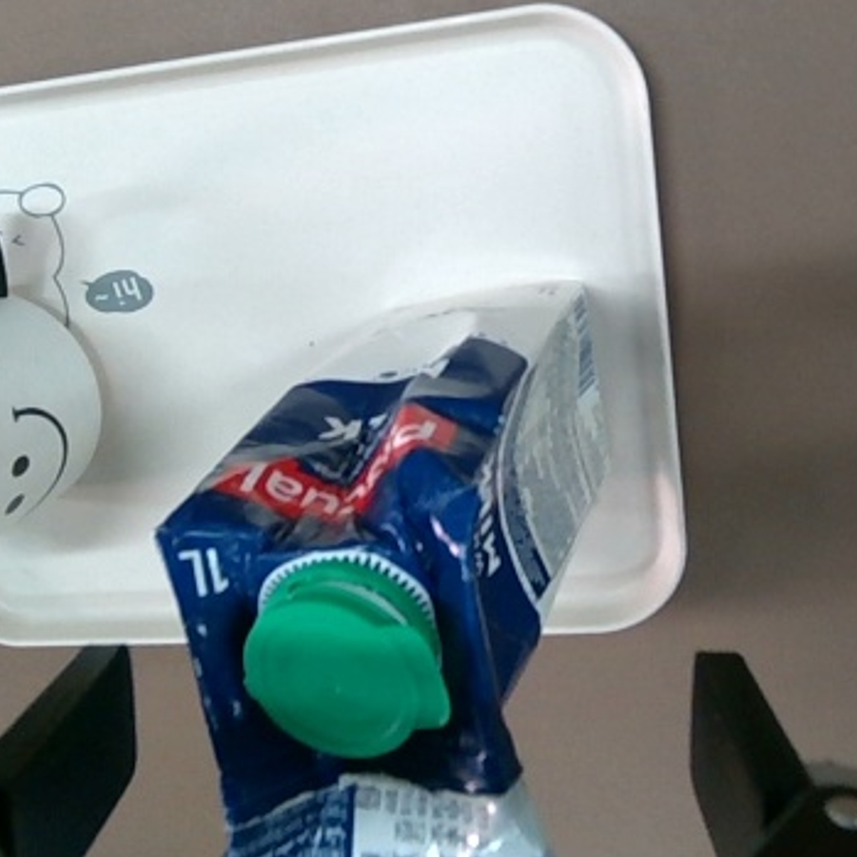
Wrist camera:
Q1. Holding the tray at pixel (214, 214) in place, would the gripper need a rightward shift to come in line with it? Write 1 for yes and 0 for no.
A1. 0

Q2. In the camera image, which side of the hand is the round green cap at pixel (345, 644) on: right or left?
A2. left

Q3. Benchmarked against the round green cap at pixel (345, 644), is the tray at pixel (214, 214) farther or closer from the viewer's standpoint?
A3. farther

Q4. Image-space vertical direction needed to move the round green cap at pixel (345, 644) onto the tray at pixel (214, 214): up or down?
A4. up

